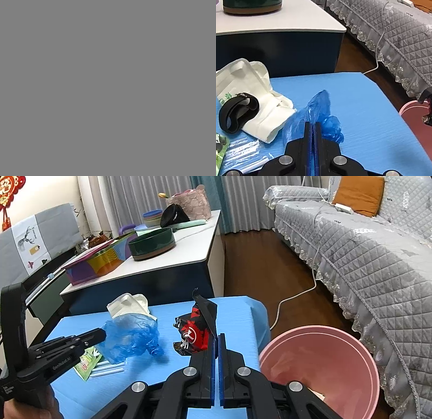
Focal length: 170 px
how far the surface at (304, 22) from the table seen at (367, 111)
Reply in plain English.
The segment joining the surface at (304, 22) and the table seen at (367, 111) has a length of 20.4 cm.

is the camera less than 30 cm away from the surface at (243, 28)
yes

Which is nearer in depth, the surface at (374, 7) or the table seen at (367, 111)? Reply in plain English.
Between the surface at (374, 7) and the table seen at (367, 111), the one closer to the camera is the table seen at (367, 111).

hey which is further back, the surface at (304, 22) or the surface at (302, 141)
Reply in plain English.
Given the surface at (304, 22) and the surface at (302, 141), the farther one from the lens is the surface at (304, 22).

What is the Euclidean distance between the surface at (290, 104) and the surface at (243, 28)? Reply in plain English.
The segment joining the surface at (290, 104) and the surface at (243, 28) has a length of 15.0 cm.

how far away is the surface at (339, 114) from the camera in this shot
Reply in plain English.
The depth at the surface at (339, 114) is 27.9 cm.

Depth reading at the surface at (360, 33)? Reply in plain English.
The picture puts the surface at (360, 33) at a depth of 110.0 cm.

